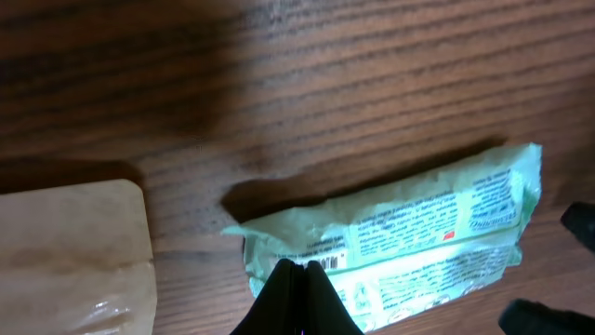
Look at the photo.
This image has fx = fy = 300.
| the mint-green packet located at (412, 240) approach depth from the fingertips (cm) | 2.2 |
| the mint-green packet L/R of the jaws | right |
